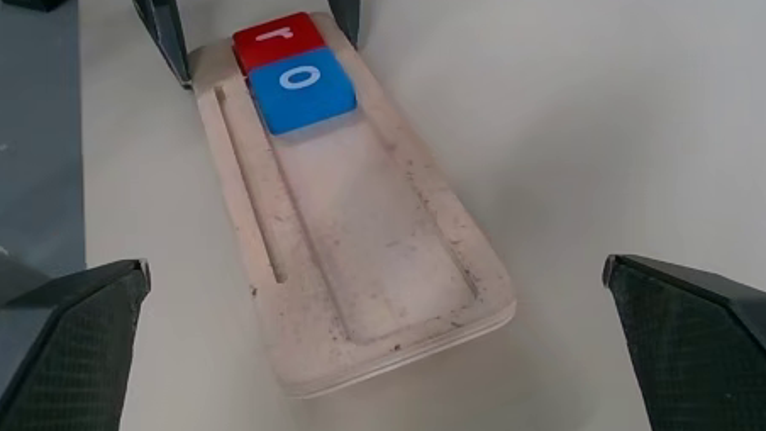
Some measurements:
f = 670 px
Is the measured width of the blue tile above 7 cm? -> no
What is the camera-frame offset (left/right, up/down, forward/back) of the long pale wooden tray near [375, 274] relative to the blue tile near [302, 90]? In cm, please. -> right by 2.3 cm, down by 6.1 cm, back by 5.2 cm
